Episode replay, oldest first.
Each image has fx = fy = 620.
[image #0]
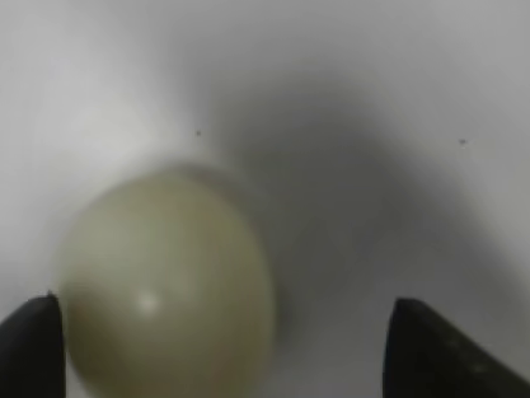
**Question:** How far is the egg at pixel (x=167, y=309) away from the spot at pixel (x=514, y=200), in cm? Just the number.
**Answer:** 10.1

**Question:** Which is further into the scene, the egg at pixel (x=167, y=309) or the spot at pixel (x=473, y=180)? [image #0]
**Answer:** spot at pixel (x=473, y=180)

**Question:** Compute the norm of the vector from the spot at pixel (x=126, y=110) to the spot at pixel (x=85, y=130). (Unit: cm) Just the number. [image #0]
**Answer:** 1.1

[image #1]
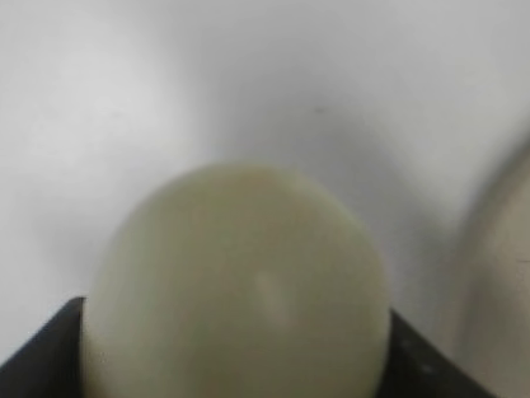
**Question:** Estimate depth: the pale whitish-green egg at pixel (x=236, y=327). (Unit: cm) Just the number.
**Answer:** 9.6

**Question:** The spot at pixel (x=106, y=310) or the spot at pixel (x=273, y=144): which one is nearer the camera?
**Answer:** spot at pixel (x=106, y=310)

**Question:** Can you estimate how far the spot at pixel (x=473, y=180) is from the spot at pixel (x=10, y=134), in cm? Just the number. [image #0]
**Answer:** 12.0

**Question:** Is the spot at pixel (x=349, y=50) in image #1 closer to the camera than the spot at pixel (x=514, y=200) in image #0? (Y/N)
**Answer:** N.

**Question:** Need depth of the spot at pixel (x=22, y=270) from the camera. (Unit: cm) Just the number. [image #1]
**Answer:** 20.8

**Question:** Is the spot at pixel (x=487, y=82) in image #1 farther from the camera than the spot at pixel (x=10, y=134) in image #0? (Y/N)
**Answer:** Y.

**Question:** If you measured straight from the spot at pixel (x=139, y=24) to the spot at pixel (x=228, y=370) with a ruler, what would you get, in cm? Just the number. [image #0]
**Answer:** 8.5

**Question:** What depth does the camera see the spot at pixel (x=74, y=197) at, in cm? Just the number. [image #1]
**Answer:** 20.8

